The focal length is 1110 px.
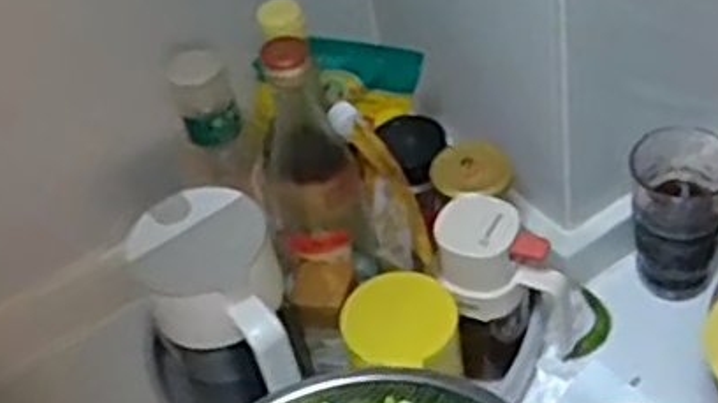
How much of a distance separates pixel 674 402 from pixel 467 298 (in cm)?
17.1

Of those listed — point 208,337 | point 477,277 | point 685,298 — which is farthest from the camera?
point 685,298

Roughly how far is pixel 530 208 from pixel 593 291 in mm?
80

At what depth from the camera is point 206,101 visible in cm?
76.9

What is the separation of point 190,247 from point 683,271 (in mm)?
364

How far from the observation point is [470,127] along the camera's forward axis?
887mm

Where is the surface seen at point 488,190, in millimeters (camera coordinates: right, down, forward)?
(89, -7, 761)

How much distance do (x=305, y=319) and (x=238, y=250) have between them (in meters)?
0.099

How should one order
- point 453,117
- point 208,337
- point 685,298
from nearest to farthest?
point 208,337 → point 685,298 → point 453,117

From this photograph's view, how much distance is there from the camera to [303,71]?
26.02 inches

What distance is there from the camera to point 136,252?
0.652 m

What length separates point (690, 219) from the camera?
0.750 m

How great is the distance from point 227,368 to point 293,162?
0.476ft

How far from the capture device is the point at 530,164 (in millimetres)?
844

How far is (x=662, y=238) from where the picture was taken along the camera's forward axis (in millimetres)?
778

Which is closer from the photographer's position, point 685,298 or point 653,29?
point 685,298

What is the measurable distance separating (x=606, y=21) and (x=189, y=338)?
487 millimetres

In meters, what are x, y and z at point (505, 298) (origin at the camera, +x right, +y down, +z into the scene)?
(0.097, 0.064, 0.724)

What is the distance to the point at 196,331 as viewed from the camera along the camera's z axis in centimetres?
65.1

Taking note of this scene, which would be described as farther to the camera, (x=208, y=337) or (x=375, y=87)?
(x=375, y=87)

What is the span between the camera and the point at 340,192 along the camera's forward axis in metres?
0.794

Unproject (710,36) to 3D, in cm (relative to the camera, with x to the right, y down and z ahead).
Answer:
(32.1, -15.2, 98.9)

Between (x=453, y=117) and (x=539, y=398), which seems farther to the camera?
(x=453, y=117)
